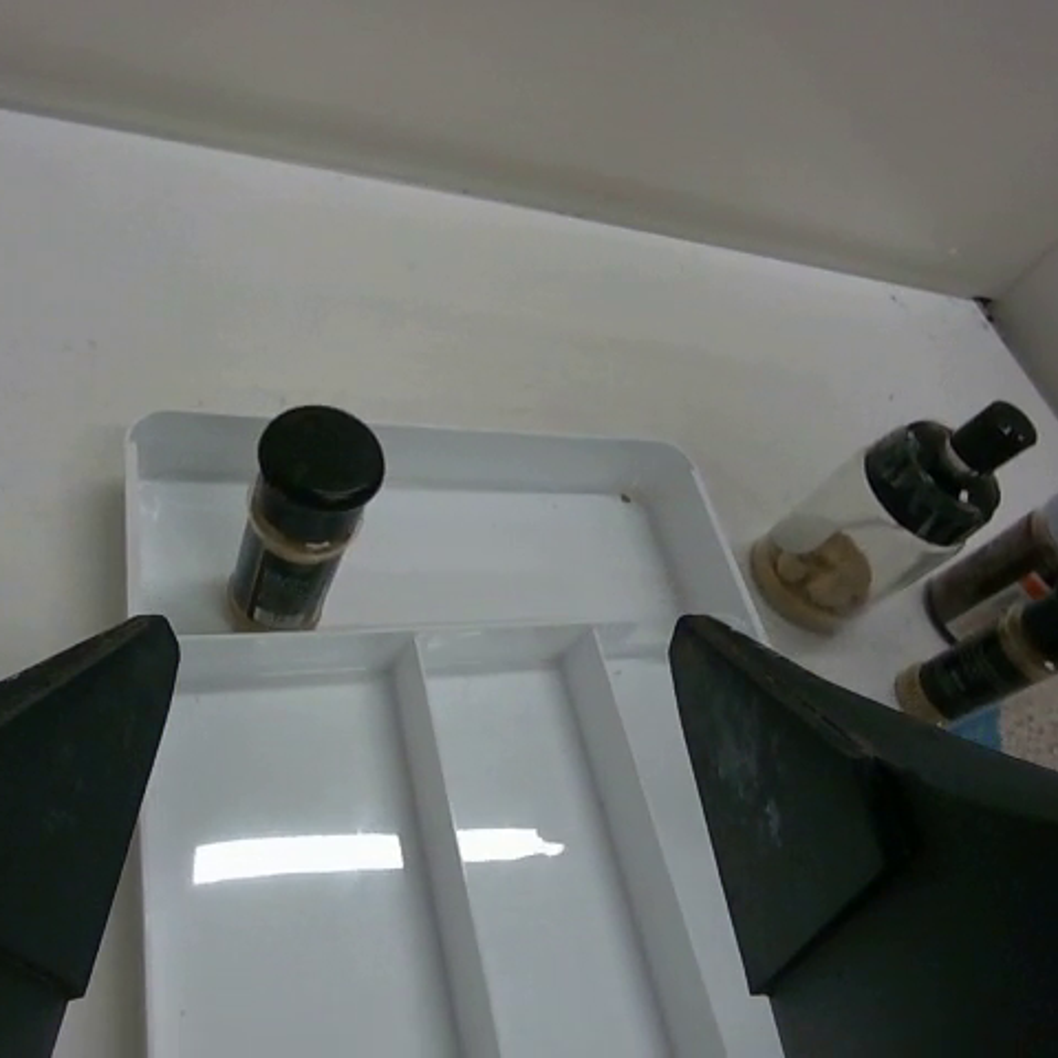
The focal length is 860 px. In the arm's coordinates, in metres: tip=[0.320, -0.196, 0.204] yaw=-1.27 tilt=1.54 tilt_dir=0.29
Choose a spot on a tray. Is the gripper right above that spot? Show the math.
Tray: at (309, 948)
Going straight down, the gripper lands at: (241, 911)
Error right in the picture ≈ 0.024 m
Error up in the picture ≈ -0.010 m
Picture right, in the arm's axes = (cos(yaw), sin(yaw)) = (cos(-1.27), sin(-1.27)) = (0.296, -0.955)
Picture up, in the arm's axes = (-sin(yaw), cos(yaw)) = (0.955, 0.296)
Move = error right · picture right + error up · picture up = 0.024 · (0.296, -0.955) + (-0.010) · (0.955, 0.296) = (-0.002, -0.026) m
Goal = tip + move = (0.320, -0.196) + (-0.002, -0.026) = (0.318, -0.222) m
Distance to move = √((-0.002)² + (-0.026)²) = 0.026 m
Lined up (within 0.02 m)? 0.026 ≥ 0.02, so no
